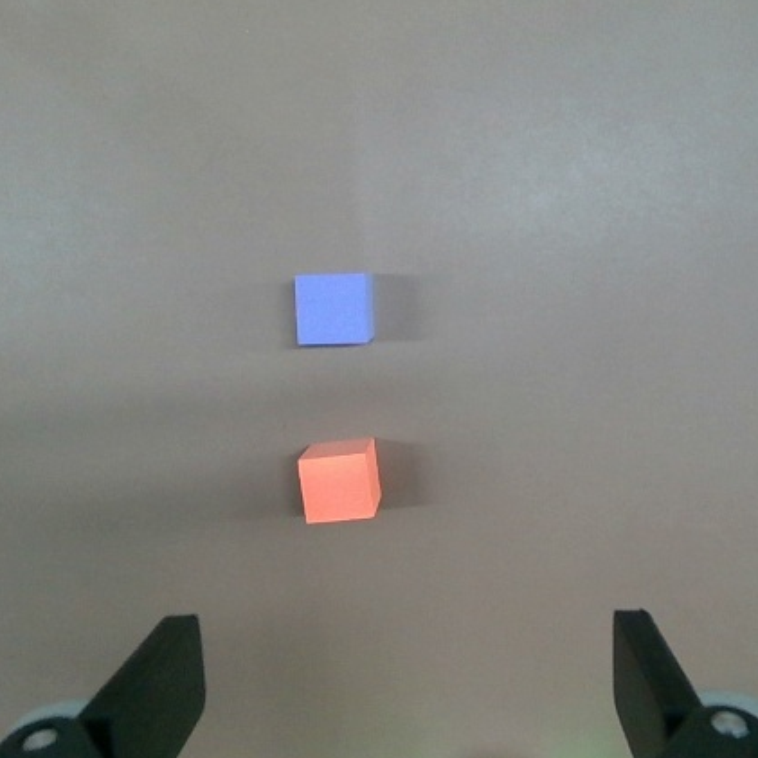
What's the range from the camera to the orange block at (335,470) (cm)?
62.5
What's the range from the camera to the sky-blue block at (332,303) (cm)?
59.9
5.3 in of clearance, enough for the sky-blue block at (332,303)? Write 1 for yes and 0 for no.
1
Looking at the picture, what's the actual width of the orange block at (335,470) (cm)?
6.9
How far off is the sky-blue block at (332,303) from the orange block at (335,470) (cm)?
15.0
